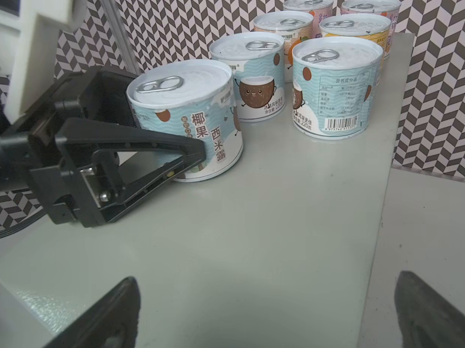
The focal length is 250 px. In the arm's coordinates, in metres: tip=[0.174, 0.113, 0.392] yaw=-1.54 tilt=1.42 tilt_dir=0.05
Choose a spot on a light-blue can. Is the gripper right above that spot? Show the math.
Light-blue can: pixel (180, 96)
Going straight down, the gripper lands at: (266, 336)
Error right in the picture ≈ -0.048 m
Error up in the picture ≈ 0.108 m
Picture right, in the arm's axes = (cos(yaw), sin(yaw)) = (cos(-1.54), sin(-1.54)) = (0.031, -1.000)
Picture up, in the arm's axes = (-sin(yaw), cos(yaw)) = (1.000, 0.031)
Move = error right × picture right + error up × picture up = -0.048 × (0.031, -1.000) + 0.108 × (1.000, 0.031) = (0.107, 0.051) m
Goal = tip + move = (0.174, 0.113) + (0.107, 0.051) = (0.281, 0.164) m
Distance to move = √(0.107² + 0.051²) = 0.119 m
Lined up (within 0.02 m)? 0.119 ≥ 0.02, so no
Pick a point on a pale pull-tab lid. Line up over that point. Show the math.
Pale pull-tab lid: pixel (150, 87)
Going straight down, the gripper lands at: (266, 336)
Error right in the picture ≈ -0.076 m
Error up in the picture ≈ 0.128 m
Picture right, in the arm's axes = (cos(yaw), sin(yaw)) = (cos(-1.54), sin(-1.54)) = (0.031, -1.000)
Picture up, in the arm's axes = (-sin(yaw), cos(yaw)) = (1.000, 0.031)
Move = error right × picture right + error up × picture up = -0.076 × (0.031, -1.000) + 0.128 × (1.000, 0.031) = (0.126, 0.080) m
Goal = tip + move = (0.174, 0.113) + (0.126, 0.080) = (0.300, 0.193) m
Distance to move = √(0.126² + 0.080²) = 0.149 m
Lined up already (within 0.02 m)? 0.149 ≥ 0.02, so no
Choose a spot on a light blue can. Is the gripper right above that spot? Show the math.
Light blue can: pixel (337, 63)
Going straight down, the gripper lands at: (266, 336)
Error right in the picture ≈ 0.065 m
Error up in the picture ≈ 0.146 m
Picture right, in the arm's axes = (cos(yaw), sin(yaw)) = (cos(-1.54), sin(-1.54)) = (0.031, -1.000)
Picture up, in the arm's axes = (-sin(yaw), cos(yaw)) = (1.000, 0.031)
Move = error right × picture right + error up × picture up = 0.065 × (0.031, -1.000) + 0.146 × (1.000, 0.031) = (0.148, -0.060) m
Goal = tip + move = (0.174, 0.113) + (0.148, -0.060) = (0.322, 0.053) m
Distance to move = √(0.148² + (-0.060)²) = 0.160 m
Lined up (within 0.02 m)? 0.160 ≥ 0.02, so no
